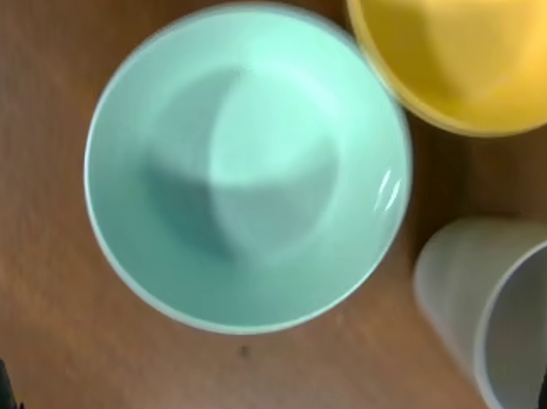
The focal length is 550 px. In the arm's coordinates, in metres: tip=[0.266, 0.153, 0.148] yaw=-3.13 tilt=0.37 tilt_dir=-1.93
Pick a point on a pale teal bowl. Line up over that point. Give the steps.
Pale teal bowl: pixel (246, 163)
Spot straight below the gripper: (235, 226)
Gap right in the image ≈ 0.005 m
Gap up in the image ≈ 0.029 m
Image right, in the arm's axes = (cos(yaw), sin(yaw)) = (cos(-3.13), sin(-3.13)) = (-1.000, -0.012)
Image up, in the arm's axes = (-sin(yaw), cos(yaw)) = (0.012, -1.000)
Move = gap right × image right + gap up × image up = 0.005 × (-1.000, -0.012) + 0.029 × (0.012, -1.000) = (-0.005, -0.029) m
Target = tip + move = (0.266, 0.153) + (-0.005, -0.029) = (0.261, 0.124) m
Distance to move = √((-0.005)² + (-0.029)²) = 0.029 m
Already lined up (within 0.02 m)? 0.029 ≥ 0.02, so no
